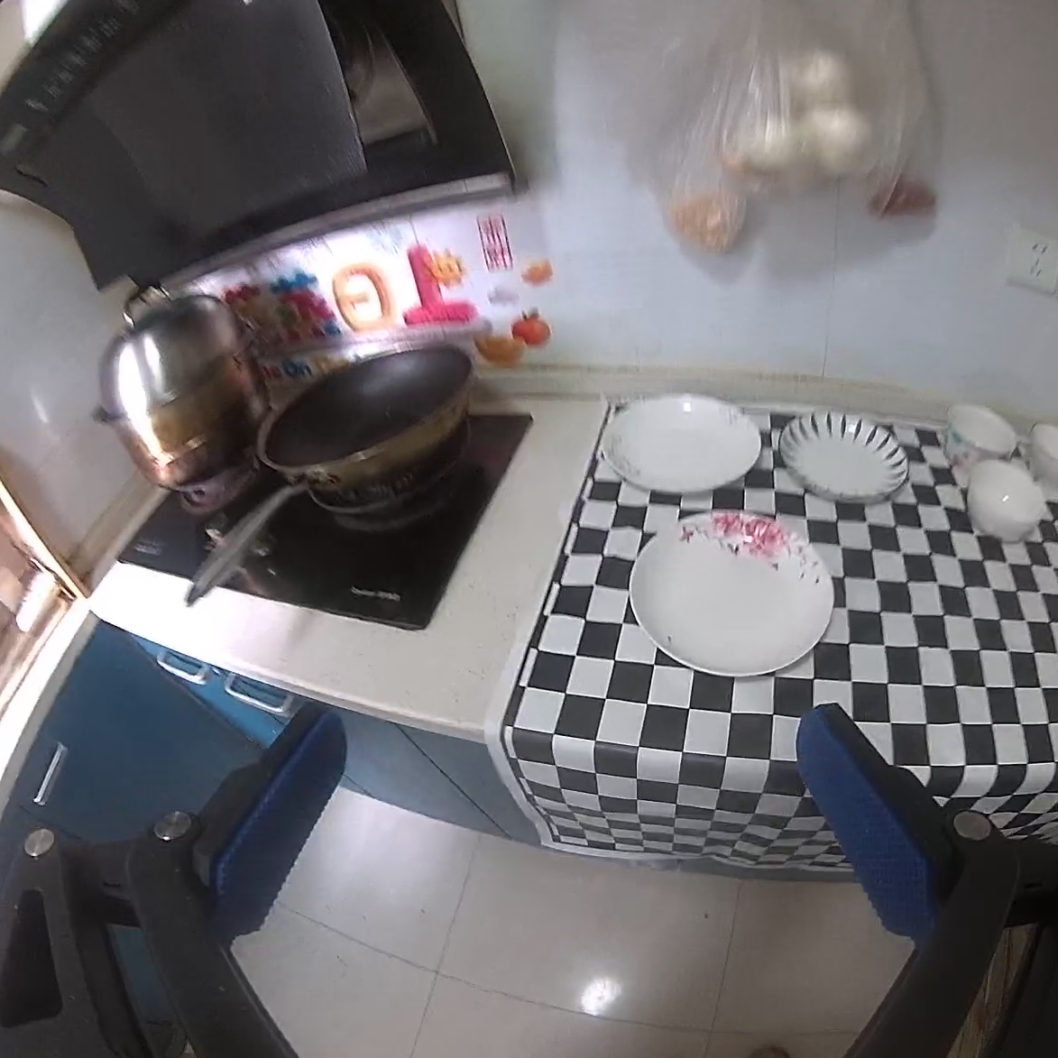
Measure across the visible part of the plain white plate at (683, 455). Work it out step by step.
Real size ≈ 21.7 cm
Opposite edges: (602, 444), (761, 444)
Apparent size = 761 - 602 = 159 px
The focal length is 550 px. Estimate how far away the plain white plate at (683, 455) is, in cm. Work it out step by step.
Distance from the camera = focal length · real size / apparent size = 550 · 21.7 / 159 = 75.1 cm
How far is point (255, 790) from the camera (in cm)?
8.0
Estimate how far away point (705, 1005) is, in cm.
79.4
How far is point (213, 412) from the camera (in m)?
0.696
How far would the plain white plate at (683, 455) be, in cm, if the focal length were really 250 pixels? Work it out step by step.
Distance from the camera = focal length · real size / apparent size = 250 · 21.7 / 159 = 34.1 cm
